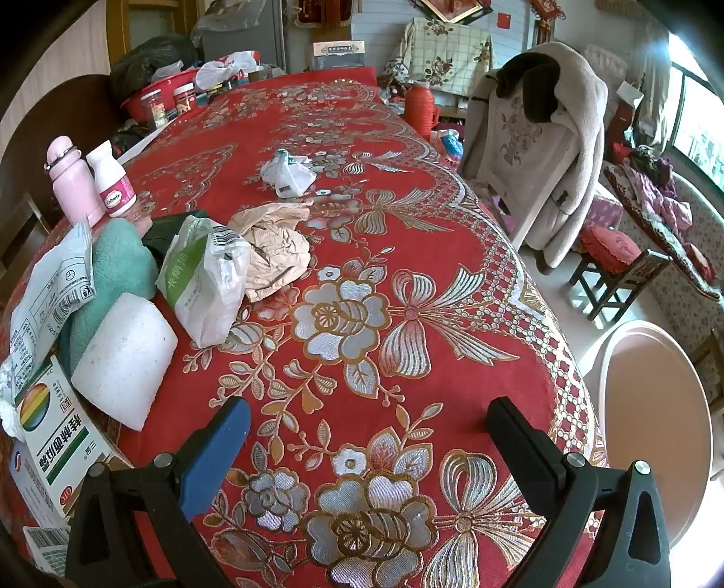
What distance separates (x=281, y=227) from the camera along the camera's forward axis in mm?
138

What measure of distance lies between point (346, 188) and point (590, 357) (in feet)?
4.138

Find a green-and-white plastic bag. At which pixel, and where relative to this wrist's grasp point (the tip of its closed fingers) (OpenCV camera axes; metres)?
(206,276), offset (-0.072, -0.057, -0.019)

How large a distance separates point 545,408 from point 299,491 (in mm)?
115

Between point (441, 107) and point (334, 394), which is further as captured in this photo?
point (441, 107)

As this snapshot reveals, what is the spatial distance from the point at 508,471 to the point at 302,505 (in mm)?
84

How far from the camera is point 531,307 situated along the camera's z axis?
0.469 feet

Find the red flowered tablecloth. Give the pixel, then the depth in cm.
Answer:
(407,217), 19.2 cm

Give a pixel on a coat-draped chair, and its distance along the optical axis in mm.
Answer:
(538,149), 467 mm

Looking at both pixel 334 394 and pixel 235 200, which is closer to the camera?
pixel 334 394

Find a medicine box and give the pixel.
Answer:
(54, 429)

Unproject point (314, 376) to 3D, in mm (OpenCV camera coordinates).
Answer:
(-22, 25, 121)

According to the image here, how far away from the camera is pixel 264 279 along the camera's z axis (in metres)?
0.135

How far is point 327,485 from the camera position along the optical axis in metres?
0.093

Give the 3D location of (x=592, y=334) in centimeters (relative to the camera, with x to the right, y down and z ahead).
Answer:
(107.0, 6.5, 98.8)

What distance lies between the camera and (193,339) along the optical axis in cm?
11.8

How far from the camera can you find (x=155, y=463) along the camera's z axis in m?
0.058

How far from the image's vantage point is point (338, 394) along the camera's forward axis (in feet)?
0.381

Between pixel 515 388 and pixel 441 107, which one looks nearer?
pixel 515 388

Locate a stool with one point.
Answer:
(611,262)

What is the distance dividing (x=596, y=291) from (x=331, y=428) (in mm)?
1525

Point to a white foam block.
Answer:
(124, 359)

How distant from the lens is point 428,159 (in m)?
0.264
